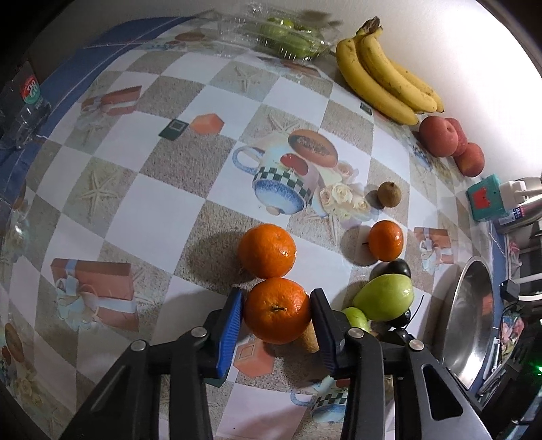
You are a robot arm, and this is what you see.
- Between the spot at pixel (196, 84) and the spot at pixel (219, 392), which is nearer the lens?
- The spot at pixel (219, 392)
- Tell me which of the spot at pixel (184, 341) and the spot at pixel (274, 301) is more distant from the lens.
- The spot at pixel (274, 301)
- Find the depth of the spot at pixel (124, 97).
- Approximately 14.7 cm
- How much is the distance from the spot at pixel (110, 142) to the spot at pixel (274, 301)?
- Approximately 20.3 cm
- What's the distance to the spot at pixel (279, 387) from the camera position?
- Approximately 13.2 cm
